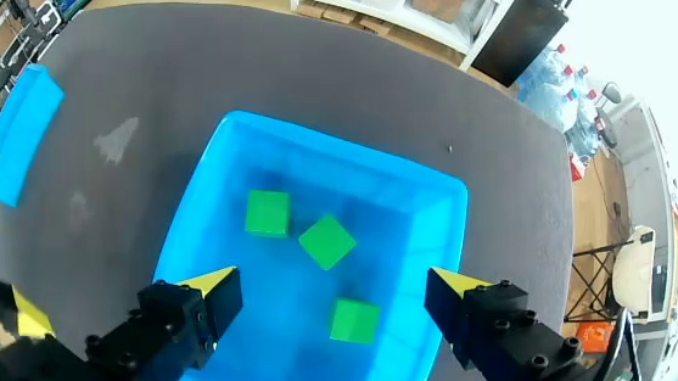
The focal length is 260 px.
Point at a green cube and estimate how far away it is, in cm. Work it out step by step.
Position in the image: (268, 212)
Opposite edges: (266, 236), (269, 191)
Size in the image = sqrt((269 - 266)^2 + (236 - 191)^2) = 45 px
Actual size: about 3.2 cm
Distance from the camera = focal length * actual size / size in the image = 260 * 3.2 / 45 = 18.5 cm
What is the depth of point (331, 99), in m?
0.25
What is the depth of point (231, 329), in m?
0.17
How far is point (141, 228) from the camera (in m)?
0.18
